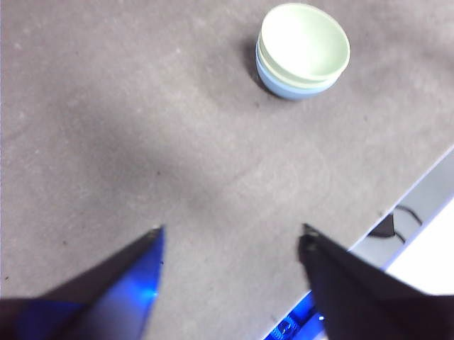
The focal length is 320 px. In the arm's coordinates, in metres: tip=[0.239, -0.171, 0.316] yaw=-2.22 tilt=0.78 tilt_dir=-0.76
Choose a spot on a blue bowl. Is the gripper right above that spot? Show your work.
Blue bowl: pixel (274, 80)
Where the gripper would land: (208, 287)
Offset right in the picture: about 0.090 m
Offset up in the picture: about 0.292 m
Picture right, in the arm's axes = (cos(yaw), sin(yaw)) = (cos(-2.22), sin(-2.22)) = (-0.605, -0.797)
Picture up, in the arm's axes = (-sin(yaw), cos(yaw)) = (0.797, -0.605)
Move = offset right * picture right + offset up * picture up = 0.090 * (-0.605, -0.797) + 0.292 * (0.797, -0.605) = (0.178, -0.248) m
Goal = tip + move = (0.239, -0.171) + (0.178, -0.248) = (0.417, -0.419) m
Distance to move = sqrt(0.178^2 + (-0.248)^2) = 0.305 m
Lined up (within 0.02 m)? 0.305 >= 0.02, so no
